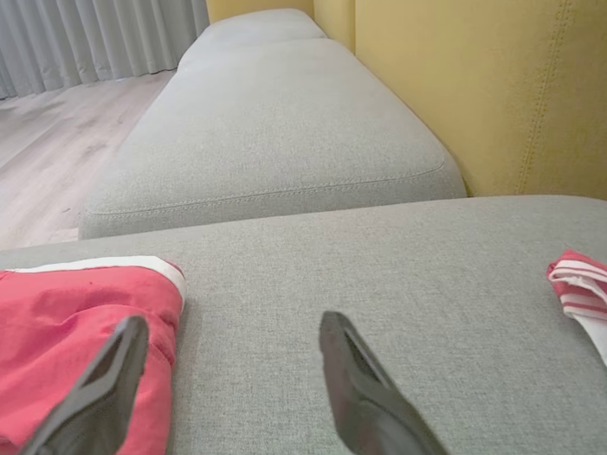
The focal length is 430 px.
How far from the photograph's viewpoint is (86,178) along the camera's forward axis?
161.1cm

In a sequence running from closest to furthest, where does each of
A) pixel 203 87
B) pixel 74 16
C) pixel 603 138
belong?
pixel 603 138
pixel 203 87
pixel 74 16

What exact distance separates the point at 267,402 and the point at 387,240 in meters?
0.20

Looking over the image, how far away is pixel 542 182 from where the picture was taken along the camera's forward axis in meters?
0.57

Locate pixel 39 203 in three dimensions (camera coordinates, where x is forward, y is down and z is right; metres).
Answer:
(1.439, -0.097, -0.951)

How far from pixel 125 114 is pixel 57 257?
2242mm

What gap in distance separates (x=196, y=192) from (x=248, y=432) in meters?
0.43

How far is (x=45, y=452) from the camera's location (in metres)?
0.06

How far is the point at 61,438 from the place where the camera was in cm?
6.0

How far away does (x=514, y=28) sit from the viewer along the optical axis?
0.55 meters

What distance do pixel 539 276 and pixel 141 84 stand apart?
321.9 cm

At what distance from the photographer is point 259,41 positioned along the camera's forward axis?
1.56 meters

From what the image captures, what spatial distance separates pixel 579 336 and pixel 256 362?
19.2cm

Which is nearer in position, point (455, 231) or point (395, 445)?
point (395, 445)

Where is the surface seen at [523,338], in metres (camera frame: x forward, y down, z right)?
(0.272, 0.067, 0.130)

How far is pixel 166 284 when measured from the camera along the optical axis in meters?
0.27

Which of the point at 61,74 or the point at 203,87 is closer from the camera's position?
the point at 203,87

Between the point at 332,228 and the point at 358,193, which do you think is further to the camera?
the point at 358,193

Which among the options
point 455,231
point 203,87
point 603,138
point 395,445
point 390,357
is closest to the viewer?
point 395,445

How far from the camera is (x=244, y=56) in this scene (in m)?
1.27

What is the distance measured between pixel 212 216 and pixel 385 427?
1.775ft

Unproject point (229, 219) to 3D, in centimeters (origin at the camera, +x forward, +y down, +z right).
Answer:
(59.6, -1.2, -10.3)

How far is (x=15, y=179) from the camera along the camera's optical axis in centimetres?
168.5
